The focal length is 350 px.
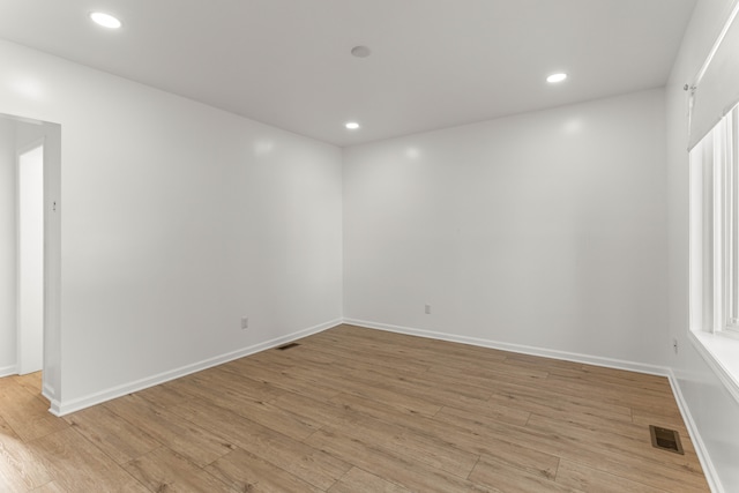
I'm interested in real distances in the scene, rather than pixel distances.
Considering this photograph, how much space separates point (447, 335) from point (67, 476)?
3626 millimetres

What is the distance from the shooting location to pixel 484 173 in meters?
4.14

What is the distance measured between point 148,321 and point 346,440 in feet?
6.77

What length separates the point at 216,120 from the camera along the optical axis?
3619 mm

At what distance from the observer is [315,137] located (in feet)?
15.8

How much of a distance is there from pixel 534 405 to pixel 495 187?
7.72ft

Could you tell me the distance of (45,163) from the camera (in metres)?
2.74

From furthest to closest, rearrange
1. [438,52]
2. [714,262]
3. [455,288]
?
[455,288], [438,52], [714,262]

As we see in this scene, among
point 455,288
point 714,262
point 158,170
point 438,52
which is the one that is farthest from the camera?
point 455,288

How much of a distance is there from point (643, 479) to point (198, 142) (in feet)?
13.6

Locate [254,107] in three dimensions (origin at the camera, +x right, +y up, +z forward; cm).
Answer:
(-118, 143, 364)

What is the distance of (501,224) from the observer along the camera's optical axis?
4.04 metres

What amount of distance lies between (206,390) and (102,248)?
142 centimetres

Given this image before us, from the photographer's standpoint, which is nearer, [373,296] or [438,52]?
[438,52]

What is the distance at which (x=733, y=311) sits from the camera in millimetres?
1976

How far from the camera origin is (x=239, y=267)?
152 inches

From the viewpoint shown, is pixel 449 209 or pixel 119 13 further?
pixel 449 209

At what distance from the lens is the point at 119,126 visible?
2.90 meters

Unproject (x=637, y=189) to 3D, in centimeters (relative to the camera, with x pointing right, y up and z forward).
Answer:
(251, 53, 330)

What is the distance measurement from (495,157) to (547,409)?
2656 mm

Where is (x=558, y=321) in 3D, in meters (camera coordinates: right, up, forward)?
(1.97, -0.78, 3.69)

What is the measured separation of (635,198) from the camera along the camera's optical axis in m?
3.31

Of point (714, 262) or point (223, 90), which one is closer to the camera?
point (714, 262)
